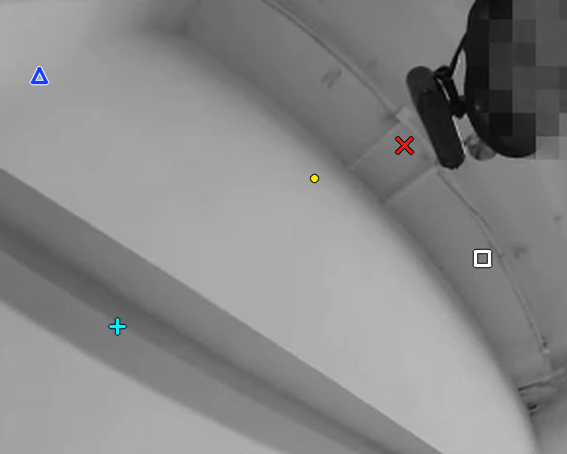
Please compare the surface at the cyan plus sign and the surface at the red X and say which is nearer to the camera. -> The surface at the cyan plus sign.
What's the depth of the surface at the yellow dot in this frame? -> Roughly 1.43 m.
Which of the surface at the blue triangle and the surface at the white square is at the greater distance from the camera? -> The surface at the white square.
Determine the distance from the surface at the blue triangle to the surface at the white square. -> Roughly 2.85 m.
